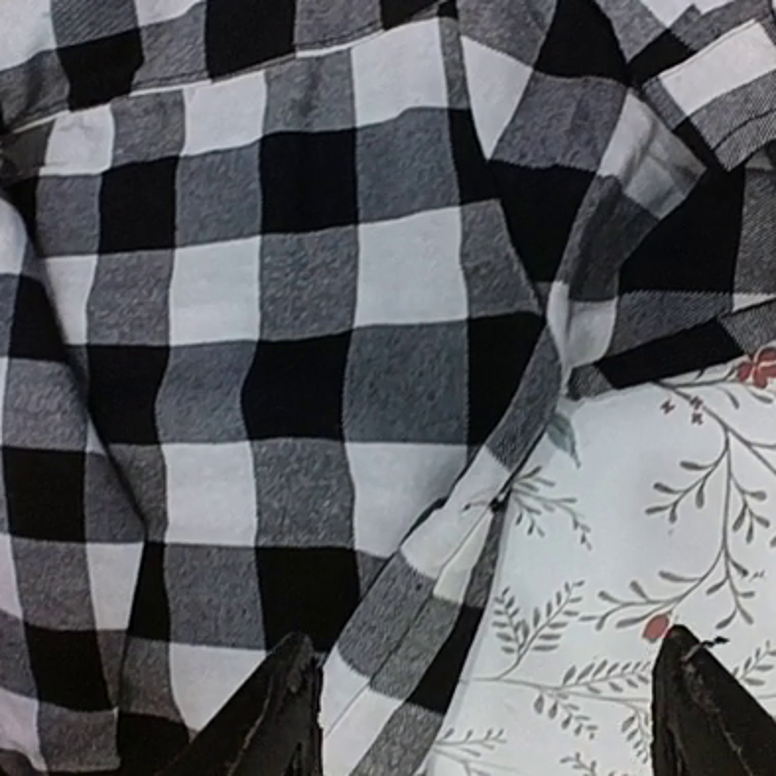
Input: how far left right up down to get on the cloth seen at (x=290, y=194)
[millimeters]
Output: left by 69 and up by 27
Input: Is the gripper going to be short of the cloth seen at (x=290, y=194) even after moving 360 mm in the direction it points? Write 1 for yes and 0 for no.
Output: 0
